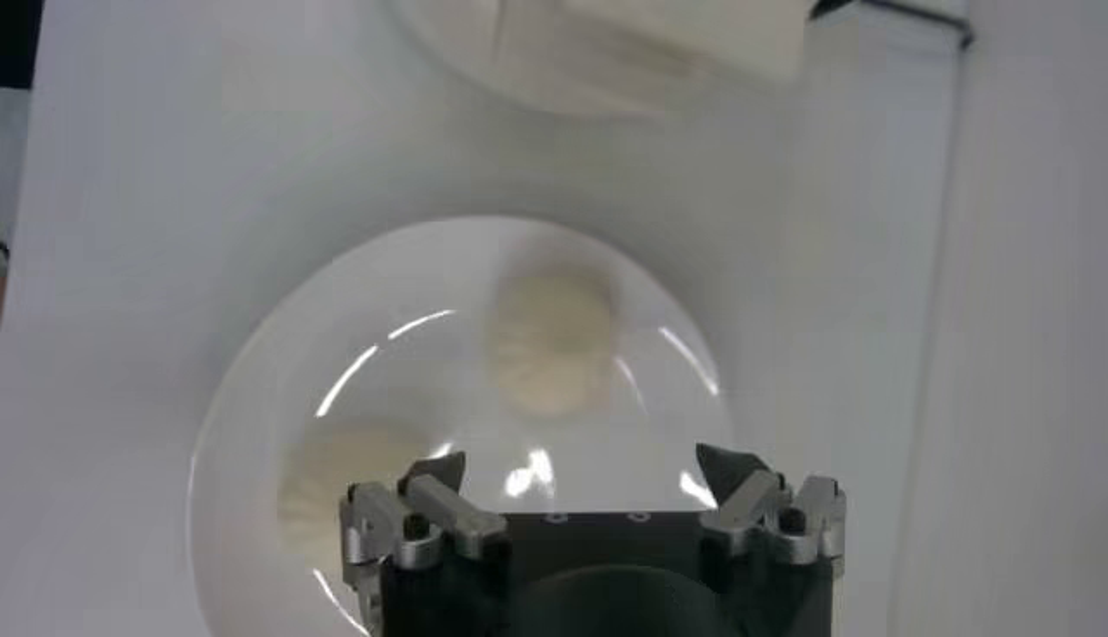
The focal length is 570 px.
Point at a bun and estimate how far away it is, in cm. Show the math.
Pixel: (553, 340)
Edges: (552, 276), (552, 416)
Apparent size = 416 - 276 = 140 px
Real size ≈ 8.8 cm
Distance from the camera = focal length × real size / apparent size = 570 × 8.8 / 140 = 35.8 cm
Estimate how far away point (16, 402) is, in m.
0.275
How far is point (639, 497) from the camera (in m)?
0.384
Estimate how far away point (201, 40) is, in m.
0.296
